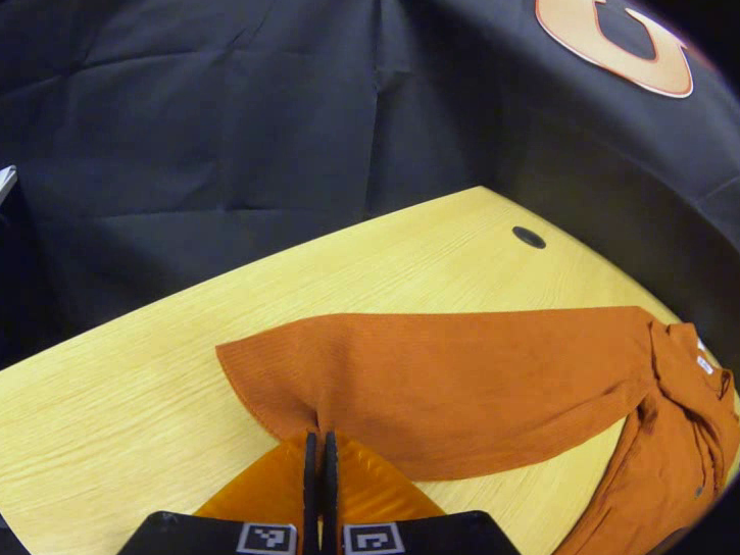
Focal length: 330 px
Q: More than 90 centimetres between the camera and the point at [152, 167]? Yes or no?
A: no
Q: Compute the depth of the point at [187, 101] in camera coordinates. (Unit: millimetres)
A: 399
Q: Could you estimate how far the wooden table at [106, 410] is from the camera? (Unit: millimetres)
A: 127
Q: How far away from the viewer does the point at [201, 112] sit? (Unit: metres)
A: 0.422
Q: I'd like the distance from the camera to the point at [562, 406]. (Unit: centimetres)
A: 19.1
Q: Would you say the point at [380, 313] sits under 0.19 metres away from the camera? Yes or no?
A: no
